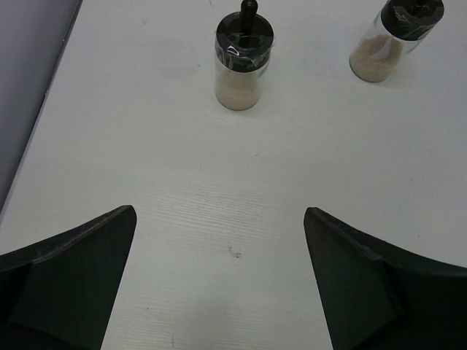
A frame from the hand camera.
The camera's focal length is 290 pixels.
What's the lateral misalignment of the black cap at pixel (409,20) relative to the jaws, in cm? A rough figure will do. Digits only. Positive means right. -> 20
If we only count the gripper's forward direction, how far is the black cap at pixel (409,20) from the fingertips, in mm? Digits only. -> 256
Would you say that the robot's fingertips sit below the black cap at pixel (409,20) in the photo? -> yes
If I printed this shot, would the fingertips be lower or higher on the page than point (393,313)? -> higher
